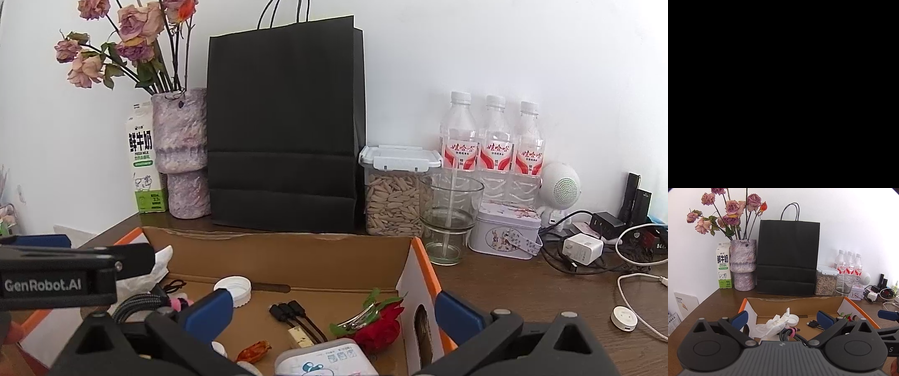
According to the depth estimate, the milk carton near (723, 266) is four hundred sixty-eight millimetres from the camera.
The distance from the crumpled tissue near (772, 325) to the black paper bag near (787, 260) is three hundred fifteen millimetres.
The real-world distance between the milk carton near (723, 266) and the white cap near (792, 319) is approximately four hundred nine millimetres.
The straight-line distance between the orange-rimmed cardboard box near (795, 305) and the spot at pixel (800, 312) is thirty-four millimetres.
